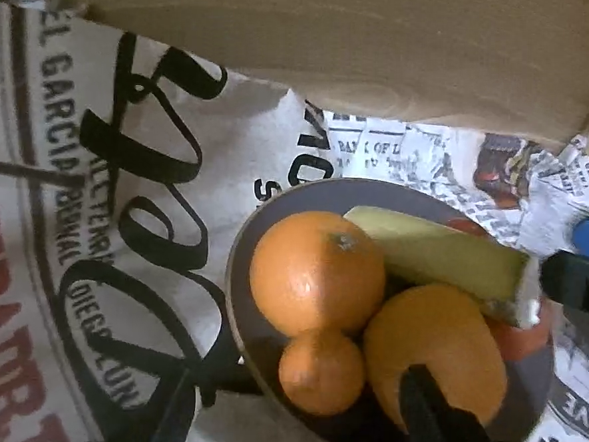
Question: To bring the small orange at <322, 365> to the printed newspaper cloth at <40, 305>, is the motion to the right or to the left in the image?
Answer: left

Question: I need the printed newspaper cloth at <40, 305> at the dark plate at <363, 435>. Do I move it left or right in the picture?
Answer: right

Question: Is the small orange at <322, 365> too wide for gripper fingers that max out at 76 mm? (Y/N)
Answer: N

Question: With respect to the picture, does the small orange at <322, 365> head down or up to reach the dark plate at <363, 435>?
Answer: down

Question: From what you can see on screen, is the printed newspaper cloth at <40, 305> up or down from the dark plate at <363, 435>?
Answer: up

